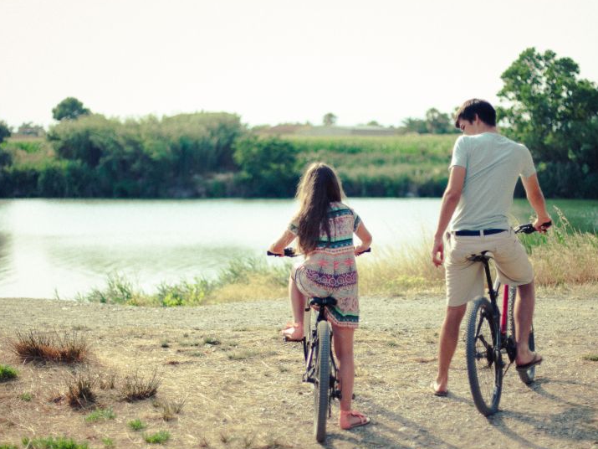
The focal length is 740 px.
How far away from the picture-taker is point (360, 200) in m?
48.4

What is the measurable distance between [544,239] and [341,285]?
11888 mm

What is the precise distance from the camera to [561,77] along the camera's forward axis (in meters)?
49.5

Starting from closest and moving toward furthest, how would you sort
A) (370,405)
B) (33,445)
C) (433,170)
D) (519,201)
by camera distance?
(33,445)
(370,405)
(519,201)
(433,170)

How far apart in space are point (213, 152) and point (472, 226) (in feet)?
184

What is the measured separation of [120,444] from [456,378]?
111 inches

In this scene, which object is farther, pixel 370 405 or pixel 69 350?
pixel 69 350

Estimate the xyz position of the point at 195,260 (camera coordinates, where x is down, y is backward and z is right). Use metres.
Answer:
(1.14, -23.22, -3.23)

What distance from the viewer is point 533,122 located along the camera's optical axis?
164 ft

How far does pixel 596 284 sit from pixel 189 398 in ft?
28.5

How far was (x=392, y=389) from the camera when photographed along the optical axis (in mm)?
5795

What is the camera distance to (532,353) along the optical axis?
213 inches

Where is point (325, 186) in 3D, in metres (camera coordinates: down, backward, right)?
(-0.24, -4.68, 0.17)

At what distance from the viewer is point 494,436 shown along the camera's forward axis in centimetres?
472

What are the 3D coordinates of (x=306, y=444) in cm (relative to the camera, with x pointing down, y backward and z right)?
(137, -460, 5)

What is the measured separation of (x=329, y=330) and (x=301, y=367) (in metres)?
1.99

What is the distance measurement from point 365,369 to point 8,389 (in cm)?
287

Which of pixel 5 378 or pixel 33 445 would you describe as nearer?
pixel 33 445

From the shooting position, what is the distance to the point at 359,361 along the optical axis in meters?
6.75

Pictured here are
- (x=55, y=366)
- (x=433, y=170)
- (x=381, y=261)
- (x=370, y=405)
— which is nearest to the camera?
(x=370, y=405)

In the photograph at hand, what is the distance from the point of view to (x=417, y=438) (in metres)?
4.71

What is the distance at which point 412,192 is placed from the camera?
53.3m

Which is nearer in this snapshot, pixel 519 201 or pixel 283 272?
pixel 283 272
